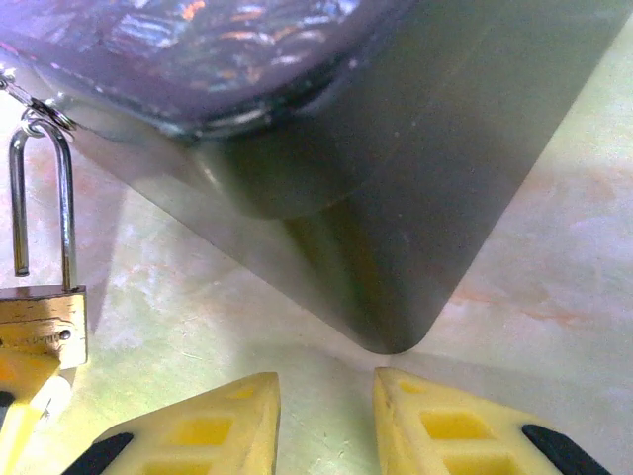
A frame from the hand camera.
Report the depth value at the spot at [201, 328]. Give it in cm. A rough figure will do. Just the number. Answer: 13
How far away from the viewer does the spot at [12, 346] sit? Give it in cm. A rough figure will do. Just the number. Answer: 11
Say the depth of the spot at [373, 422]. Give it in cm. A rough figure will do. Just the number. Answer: 10
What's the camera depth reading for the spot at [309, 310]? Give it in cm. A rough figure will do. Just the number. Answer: 12
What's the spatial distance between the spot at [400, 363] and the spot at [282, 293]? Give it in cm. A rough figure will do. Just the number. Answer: 4
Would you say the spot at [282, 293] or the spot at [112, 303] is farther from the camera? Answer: spot at [112, 303]
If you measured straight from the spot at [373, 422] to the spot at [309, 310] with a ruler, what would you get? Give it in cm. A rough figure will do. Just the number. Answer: 4
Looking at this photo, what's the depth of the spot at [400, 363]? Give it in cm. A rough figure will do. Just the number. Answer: 10
